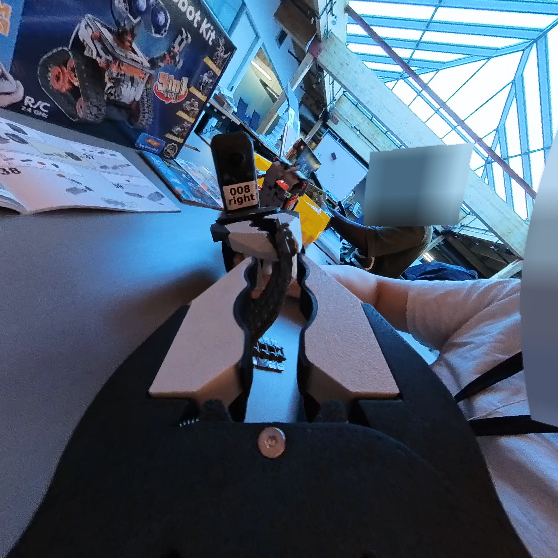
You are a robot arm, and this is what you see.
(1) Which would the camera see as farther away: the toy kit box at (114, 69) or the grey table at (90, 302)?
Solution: The toy kit box.
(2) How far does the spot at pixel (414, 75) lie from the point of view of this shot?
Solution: About 493.3 centimetres.
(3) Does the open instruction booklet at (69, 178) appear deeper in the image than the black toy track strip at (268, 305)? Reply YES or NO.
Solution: YES.
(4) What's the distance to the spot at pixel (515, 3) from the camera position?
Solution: About 384.9 centimetres.
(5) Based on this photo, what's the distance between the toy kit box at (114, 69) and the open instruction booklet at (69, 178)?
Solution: About 17.2 centimetres.
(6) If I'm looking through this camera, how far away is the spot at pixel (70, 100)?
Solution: About 28.0 centimetres.
